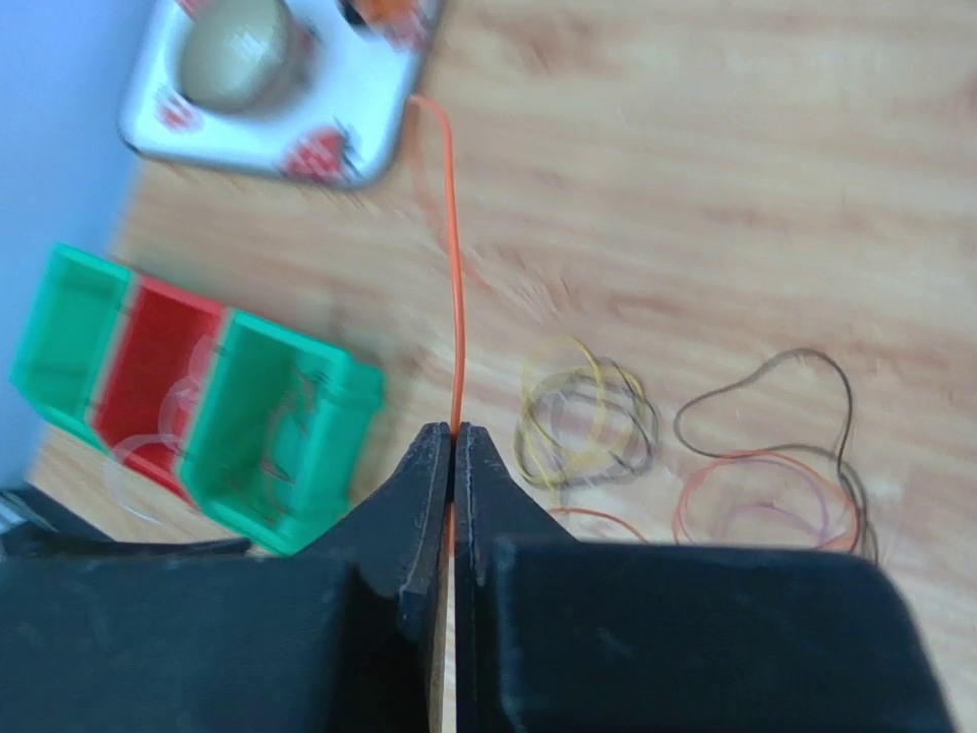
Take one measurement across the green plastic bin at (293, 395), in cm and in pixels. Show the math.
Actual size ≈ 13.0 cm
Edges: (199, 412), (354, 464)
Size in the image = √((354 - 199)² + (464 - 412)²) = 163 px
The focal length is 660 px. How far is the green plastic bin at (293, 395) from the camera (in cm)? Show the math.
Depth = focal length × actual size / size in the image = 660 × 13.0 / 163 = 52.6 cm
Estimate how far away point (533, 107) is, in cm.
53.1
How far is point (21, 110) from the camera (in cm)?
65.8
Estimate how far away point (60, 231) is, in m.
0.73
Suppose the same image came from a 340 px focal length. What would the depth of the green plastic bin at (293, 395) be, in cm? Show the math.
Depth = focal length × actual size / size in the image = 340 × 13.0 / 163 = 27.1 cm
